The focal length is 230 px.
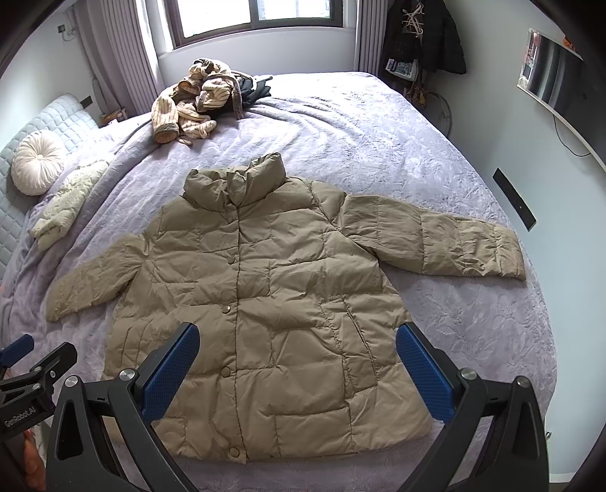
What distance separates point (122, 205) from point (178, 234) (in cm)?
34.6

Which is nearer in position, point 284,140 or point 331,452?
point 331,452

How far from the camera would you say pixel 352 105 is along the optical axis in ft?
2.548

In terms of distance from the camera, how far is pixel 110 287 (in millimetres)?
403

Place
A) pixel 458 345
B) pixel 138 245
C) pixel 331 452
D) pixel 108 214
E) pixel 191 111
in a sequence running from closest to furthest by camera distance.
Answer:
pixel 331 452
pixel 458 345
pixel 138 245
pixel 108 214
pixel 191 111

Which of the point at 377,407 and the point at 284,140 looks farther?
the point at 284,140

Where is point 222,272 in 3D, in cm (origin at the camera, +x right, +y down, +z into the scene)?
(-13.3, 2.3, 41.8)

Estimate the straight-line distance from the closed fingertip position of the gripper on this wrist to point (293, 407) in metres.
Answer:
0.209

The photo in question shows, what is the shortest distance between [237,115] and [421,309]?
87.9 centimetres

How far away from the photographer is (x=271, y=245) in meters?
0.438

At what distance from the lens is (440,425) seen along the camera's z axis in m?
0.232

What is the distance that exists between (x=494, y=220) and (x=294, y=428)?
1.996ft

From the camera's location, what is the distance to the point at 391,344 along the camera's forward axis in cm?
31.1

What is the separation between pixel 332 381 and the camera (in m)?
0.284

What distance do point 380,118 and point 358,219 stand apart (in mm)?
553

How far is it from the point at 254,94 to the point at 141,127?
54.7 centimetres

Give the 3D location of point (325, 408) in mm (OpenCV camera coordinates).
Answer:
(42, 197, 265)

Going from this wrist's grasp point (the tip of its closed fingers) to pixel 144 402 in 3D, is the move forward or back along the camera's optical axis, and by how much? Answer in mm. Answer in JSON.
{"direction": "back", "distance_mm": 70}

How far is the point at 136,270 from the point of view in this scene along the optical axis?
0.420 meters

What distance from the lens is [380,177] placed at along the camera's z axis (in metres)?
0.532

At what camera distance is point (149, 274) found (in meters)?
0.413

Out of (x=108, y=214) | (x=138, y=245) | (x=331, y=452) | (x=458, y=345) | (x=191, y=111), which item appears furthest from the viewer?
(x=191, y=111)

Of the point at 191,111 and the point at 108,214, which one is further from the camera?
the point at 191,111

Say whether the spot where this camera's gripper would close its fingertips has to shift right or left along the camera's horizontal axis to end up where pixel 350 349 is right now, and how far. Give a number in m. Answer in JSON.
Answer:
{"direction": "right", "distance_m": 0.077}

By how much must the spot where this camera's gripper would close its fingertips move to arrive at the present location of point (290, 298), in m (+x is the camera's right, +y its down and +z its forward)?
(-0.008, 0.023, 0.234)

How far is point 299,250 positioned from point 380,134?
1.704 feet

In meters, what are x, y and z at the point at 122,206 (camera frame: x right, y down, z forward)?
(-0.545, -0.170, 0.582)
